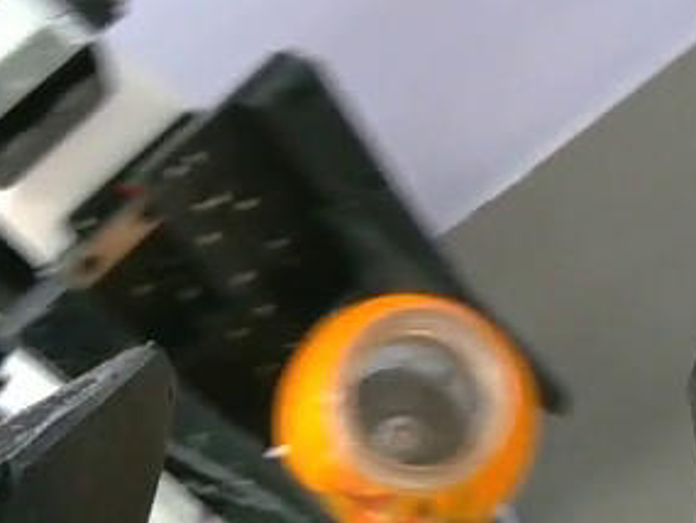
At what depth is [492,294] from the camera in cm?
73.5

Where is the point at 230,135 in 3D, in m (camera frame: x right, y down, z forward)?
(-0.032, -0.035, 0.270)

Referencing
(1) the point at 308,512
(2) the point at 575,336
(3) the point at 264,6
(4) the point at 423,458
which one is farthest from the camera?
(3) the point at 264,6

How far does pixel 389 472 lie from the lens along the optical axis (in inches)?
8.35

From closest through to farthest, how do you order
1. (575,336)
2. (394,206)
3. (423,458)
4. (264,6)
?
(423,458) → (394,206) → (575,336) → (264,6)

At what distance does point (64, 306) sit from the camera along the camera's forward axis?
247 mm

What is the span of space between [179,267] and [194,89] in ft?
1.621

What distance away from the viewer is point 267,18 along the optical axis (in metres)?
0.724

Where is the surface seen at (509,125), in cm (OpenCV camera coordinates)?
(14.1, -11.8, 82.5)

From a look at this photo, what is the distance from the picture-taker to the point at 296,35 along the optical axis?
0.736 metres

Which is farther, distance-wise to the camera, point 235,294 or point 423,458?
point 235,294

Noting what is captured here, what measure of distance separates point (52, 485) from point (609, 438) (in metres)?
0.534

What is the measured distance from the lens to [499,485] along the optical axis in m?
0.219

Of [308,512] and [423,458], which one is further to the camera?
[308,512]

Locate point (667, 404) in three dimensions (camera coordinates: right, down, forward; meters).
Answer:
(0.200, 0.089, 0.582)

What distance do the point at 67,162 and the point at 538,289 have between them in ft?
1.617

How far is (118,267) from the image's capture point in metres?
0.266

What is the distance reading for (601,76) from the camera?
809 millimetres

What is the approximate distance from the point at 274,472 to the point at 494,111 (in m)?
0.605

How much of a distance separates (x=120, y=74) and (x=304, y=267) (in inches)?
2.99

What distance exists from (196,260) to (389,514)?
9.4 centimetres

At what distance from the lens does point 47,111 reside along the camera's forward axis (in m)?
0.247

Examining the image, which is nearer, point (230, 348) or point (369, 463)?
point (369, 463)
